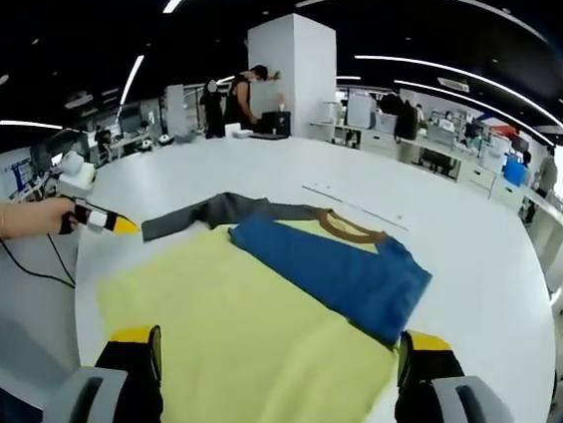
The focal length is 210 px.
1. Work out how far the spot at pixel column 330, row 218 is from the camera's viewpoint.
0.401m
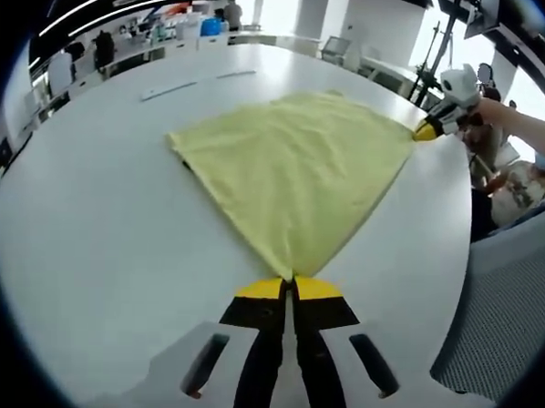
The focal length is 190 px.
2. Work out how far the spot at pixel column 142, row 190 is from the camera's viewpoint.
0.158m
